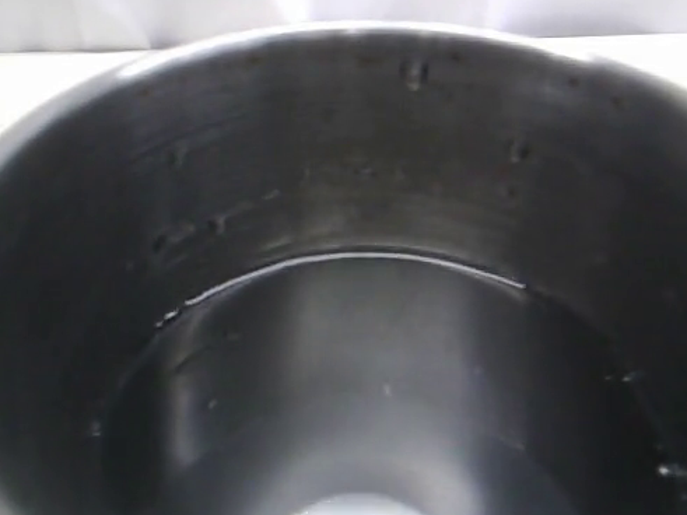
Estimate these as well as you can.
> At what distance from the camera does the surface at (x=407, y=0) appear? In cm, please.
44 cm
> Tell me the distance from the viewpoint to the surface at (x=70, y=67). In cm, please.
41 cm
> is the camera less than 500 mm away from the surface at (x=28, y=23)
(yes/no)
Yes
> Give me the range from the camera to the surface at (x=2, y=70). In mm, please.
411 mm
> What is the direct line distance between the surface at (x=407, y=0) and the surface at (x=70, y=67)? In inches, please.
8 in
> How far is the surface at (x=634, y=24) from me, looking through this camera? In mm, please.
463 mm
